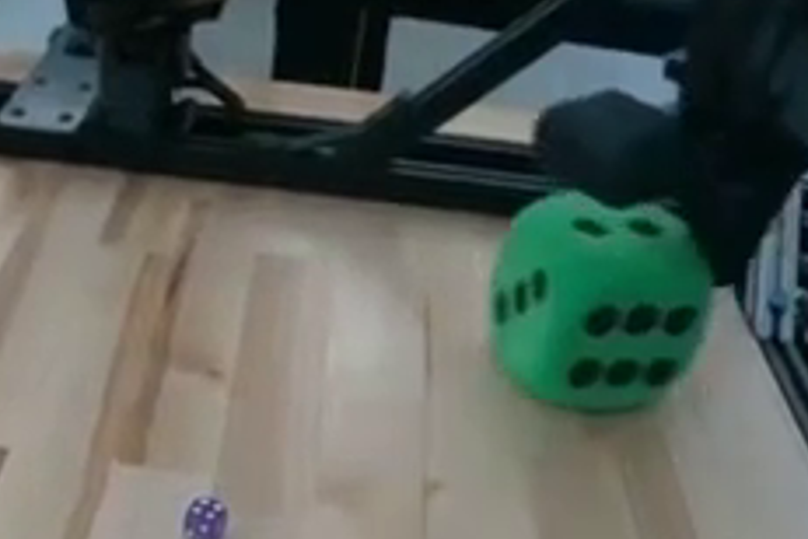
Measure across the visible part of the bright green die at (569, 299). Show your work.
Real size ≈ 9.9 cm
Edge pixels: (491, 289), (706, 319)
Apparent size = √((706 − 491)² + (319 − 289)²) = 217 px
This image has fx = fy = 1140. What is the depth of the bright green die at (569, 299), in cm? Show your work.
Distance = focal length × real size / apparent size = 1140 × 9.9 / 217 = 52.0 cm
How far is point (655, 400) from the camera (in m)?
0.554
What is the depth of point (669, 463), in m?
0.513
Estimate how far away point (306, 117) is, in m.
0.776
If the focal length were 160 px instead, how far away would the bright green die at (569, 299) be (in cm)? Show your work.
Distance = focal length × real size / apparent size = 160 × 9.9 / 217 = 7.3 cm
